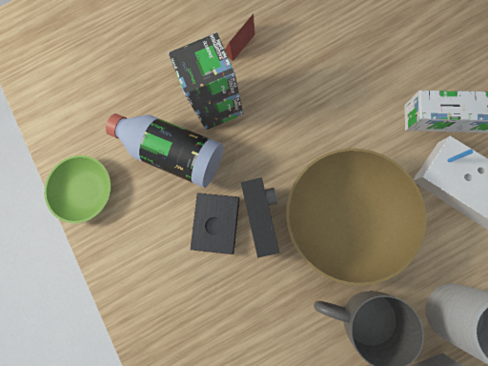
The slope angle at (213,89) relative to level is 90 deg.
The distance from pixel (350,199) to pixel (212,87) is 22.1 centimetres.
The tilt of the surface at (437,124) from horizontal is 90 deg.
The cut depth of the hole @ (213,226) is 0.7 centimetres.
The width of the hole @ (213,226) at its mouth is 2.3 centimetres.
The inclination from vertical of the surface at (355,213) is 90 deg.
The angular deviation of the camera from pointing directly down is 10 deg.
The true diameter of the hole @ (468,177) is 0.9 centimetres.
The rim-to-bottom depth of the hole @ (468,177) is 0.9 centimetres.
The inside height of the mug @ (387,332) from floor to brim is 6.0 centimetres.
